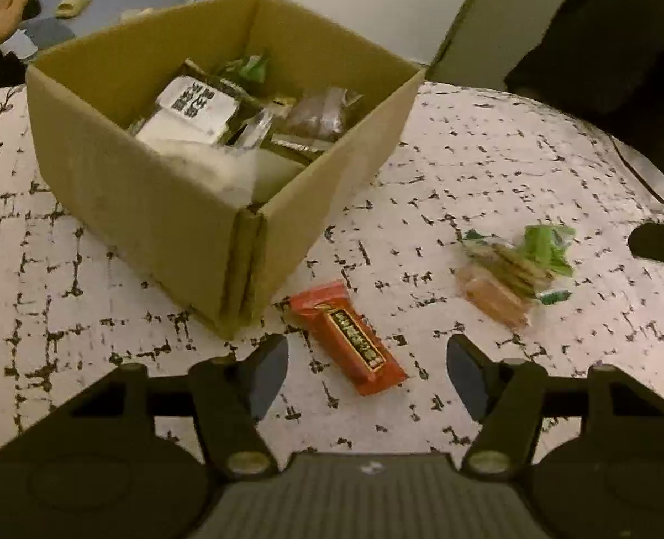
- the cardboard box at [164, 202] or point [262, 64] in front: The cardboard box at [164, 202]
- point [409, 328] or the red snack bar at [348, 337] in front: The red snack bar at [348, 337]
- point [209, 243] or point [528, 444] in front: Point [528, 444]
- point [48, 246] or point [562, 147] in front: Point [48, 246]
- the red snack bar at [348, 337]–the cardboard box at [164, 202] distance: 4.2 inches
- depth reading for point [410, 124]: 14.0 inches
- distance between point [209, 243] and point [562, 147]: 17.1 inches
